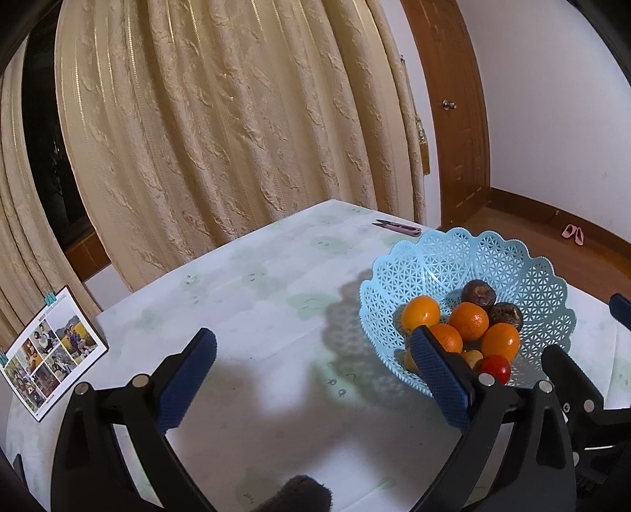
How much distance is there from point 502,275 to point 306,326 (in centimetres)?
24.1

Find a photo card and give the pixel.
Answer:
(51,351)

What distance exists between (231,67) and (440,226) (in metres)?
1.54

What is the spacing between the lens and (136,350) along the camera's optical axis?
29.1cm

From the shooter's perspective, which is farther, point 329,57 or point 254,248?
point 329,57

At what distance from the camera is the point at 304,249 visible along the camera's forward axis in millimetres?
425

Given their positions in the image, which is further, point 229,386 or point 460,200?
point 460,200

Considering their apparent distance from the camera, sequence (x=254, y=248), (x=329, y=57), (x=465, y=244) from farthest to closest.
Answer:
(x=329, y=57) → (x=254, y=248) → (x=465, y=244)

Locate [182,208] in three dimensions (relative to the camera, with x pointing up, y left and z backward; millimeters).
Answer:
(156, 392, -645)

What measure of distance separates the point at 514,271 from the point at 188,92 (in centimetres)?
83.7

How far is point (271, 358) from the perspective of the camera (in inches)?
9.61

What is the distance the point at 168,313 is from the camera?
0.36 m

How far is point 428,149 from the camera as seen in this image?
1109mm

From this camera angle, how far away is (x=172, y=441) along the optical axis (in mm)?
165

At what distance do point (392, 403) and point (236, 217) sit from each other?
70.3 centimetres

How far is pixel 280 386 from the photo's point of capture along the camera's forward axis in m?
0.21

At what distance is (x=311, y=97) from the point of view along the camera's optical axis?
2.086 feet

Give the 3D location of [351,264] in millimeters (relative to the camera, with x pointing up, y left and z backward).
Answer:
(-7, -57, -353)
